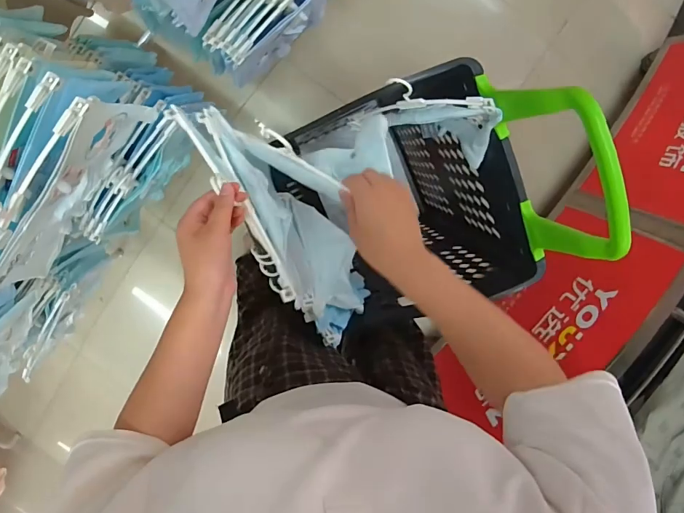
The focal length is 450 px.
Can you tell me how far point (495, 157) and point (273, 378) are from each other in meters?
0.503

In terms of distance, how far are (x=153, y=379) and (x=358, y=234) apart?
25.0 cm

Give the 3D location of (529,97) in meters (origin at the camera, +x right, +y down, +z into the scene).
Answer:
(0.266, -0.216, 0.553)

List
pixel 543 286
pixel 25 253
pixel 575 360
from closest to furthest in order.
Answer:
pixel 25 253 → pixel 575 360 → pixel 543 286

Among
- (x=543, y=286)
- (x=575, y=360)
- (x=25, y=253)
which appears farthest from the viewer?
(x=543, y=286)

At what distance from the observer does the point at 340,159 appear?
0.635 m

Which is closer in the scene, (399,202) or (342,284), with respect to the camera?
(399,202)

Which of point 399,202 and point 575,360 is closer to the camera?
point 399,202

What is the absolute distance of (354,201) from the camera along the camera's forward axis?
0.463 meters

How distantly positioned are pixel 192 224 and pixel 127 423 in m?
0.212

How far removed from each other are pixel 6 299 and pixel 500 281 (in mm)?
842

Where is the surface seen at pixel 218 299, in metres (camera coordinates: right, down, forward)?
(-0.117, 0.042, 0.416)

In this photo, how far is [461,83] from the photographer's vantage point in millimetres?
681

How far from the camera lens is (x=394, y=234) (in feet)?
1.485

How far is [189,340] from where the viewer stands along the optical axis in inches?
15.69

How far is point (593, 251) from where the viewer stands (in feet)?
1.797

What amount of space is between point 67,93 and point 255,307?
25.87 inches

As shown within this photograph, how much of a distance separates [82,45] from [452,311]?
2.278 feet

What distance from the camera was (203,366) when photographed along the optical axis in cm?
41.1

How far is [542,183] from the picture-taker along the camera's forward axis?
1.389m

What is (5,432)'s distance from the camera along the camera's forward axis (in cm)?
154.1

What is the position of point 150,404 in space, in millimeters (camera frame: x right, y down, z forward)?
(-177, 140, 376)

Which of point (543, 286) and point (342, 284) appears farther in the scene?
point (543, 286)
